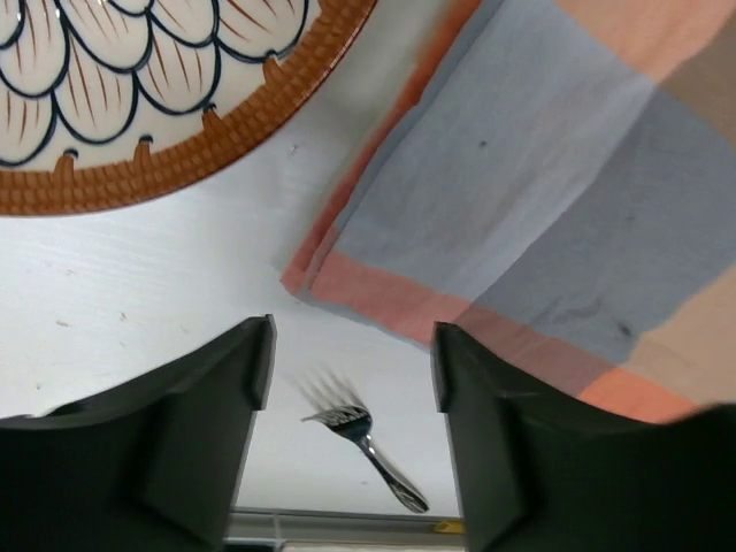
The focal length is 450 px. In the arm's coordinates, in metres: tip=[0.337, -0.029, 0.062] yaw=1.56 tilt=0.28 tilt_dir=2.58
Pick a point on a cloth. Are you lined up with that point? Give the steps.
Cloth: pixel (543, 206)
Where the gripper would land: (336, 250)
Offset right in the picture ~ 0.083 m
Offset up in the picture ~ 0.020 m
Picture right, in the arm's axes = (cos(yaw), sin(yaw)) = (cos(1.56), sin(1.56)) = (0.011, 1.000)
Picture up, in the arm's axes = (-sin(yaw), cos(yaw)) = (-1.000, 0.011)
Move = offset right * picture right + offset up * picture up = 0.083 * (0.011, 1.000) + 0.020 * (-1.000, 0.011) = (-0.019, 0.083) m
Target = tip + move = (0.337, -0.029) + (-0.019, 0.083) = (0.318, 0.054) m
Distance to move = sqrt((-0.019)**2 + 0.083**2) = 0.085 m
Lined up (within 0.02 m)? 0.085 >= 0.02, so no
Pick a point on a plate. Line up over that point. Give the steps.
Plate: pixel (131, 98)
Where the gripper would land: (336, 250)
Offset right in the picture ~ -0.056 m
Offset up in the picture ~ 0.069 m
Picture right, in the arm's axes = (cos(yaw), sin(yaw)) = (cos(1.56), sin(1.56)) = (0.011, 1.000)
Picture up, in the arm's axes = (-sin(yaw), cos(yaw)) = (-1.000, 0.011)
Move = offset right * picture right + offset up * picture up = -0.056 * (0.011, 1.000) + 0.069 * (-1.000, 0.011) = (-0.070, -0.055) m
Target = tip + move = (0.337, -0.029) + (-0.070, -0.055) = (0.267, -0.084) m
Distance to move = sqrt((-0.070)**2 + (-0.055)**2) = 0.089 m
Lined up before the move (within 0.02 m)? 0.089 >= 0.02, so no
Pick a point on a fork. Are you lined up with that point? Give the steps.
Fork: pixel (346, 416)
Where the gripper would land: (336, 250)
Offset right in the picture ~ 0.002 m
Offset up in the picture ~ -0.120 m
Picture right, in the arm's axes = (cos(yaw), sin(yaw)) = (cos(1.56), sin(1.56)) = (0.011, 1.000)
Picture up, in the arm's axes = (-sin(yaw), cos(yaw)) = (-1.000, 0.011)
Move = offset right * picture right + offset up * picture up = 0.002 * (0.011, 1.000) + (-0.120) * (-1.000, 0.011) = (0.120, 0.001) m
Target = tip + move = (0.337, -0.029) + (0.120, 0.001) = (0.457, -0.028) m
Distance to move = sqrt(0.120**2 + 0.001**2) = 0.120 m
Lined up (within 0.02 m)? 0.120 >= 0.02, so no
